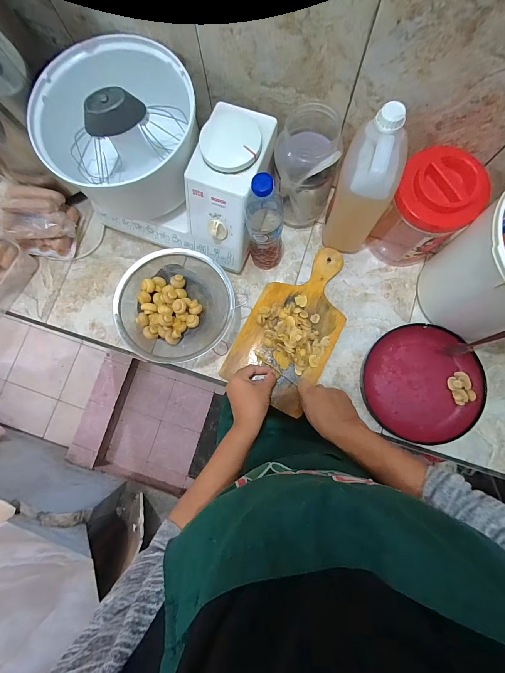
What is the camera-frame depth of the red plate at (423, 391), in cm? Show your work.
Edge pixels: (360, 384), (486, 384)
True size parallel to the image plane ≈ 24.8 cm
Apparent size = 486 - 360 = 126 px
Focal length ≈ 290 px
Distance = focal length · true size / apparent size = 290 · 24.8 / 126 = 57.1 cm
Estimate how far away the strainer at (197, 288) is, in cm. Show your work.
Edge pixels: (112, 304), (240, 304)
True size parallel to the image plane ≈ 25.5 cm
Apparent size = 240 - 112 = 128 px
Distance = focal length · true size / apparent size = 290 · 25.5 / 128 = 57.8 cm
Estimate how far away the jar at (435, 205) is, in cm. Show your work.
Edge pixels: (461, 149), (399, 266)
True size parallel to the image plane ≈ 24.7 cm
Apparent size = √((461 - 399)² + (266 - 149)²) = 132 px
Distance = focal length · true size / apparent size = 290 · 24.7 / 132 = 54.3 cm
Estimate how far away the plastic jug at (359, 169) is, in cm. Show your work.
Edge pixels: (394, 101), (343, 253)
True size parallel to the image plane ≈ 29.1 cm
Apparent size = √((394 - 343)² + (253 - 101)²) = 160 px
Distance = focal length · true size / apparent size = 290 · 29.1 / 160 = 52.7 cm
